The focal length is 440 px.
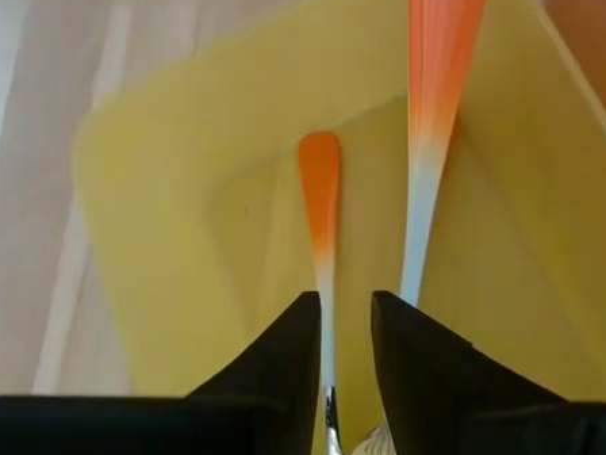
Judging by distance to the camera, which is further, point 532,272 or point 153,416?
point 532,272

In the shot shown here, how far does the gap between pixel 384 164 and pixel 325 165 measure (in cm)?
2.3

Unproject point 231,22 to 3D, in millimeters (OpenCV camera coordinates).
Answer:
(-32, -92, 196)

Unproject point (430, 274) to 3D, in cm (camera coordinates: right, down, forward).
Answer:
(4.7, 1.7, 16.0)

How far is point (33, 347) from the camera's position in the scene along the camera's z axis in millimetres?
189

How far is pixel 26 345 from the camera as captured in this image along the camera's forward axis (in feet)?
0.621

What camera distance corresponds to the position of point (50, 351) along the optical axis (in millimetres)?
187

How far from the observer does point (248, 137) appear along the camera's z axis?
0.165 meters

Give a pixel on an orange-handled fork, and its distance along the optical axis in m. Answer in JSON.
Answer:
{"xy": [321, 187], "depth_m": 0.173}

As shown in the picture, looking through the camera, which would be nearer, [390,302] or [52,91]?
[390,302]

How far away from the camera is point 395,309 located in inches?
3.66

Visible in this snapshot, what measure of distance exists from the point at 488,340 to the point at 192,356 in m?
0.112

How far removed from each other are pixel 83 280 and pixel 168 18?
125 mm

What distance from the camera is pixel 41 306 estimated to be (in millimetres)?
191

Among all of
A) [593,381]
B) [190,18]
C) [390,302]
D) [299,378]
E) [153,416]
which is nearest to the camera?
[153,416]

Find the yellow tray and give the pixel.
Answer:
(165, 187)

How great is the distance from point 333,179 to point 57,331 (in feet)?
0.443

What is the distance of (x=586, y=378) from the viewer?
14.5 cm

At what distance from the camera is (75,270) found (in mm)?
191
